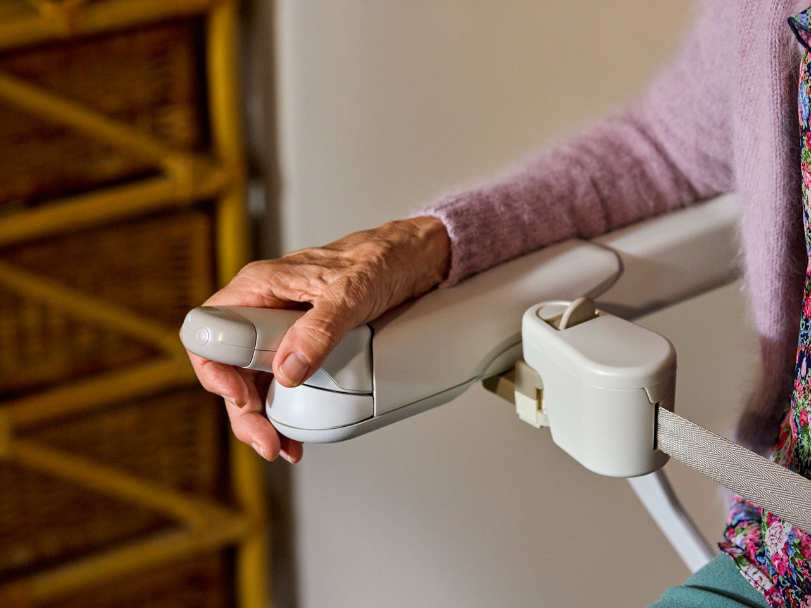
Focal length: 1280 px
Q: To grasp the seat belt buckle housing at (x=599, y=385), what opening width is needed? (Unit: meters) Digits only.
A: 0.088
Q: In this picture, how far from the camera is the seat belt buckle housing at (x=599, y=385)? (Unit: meters) Digits only.
A: 0.666
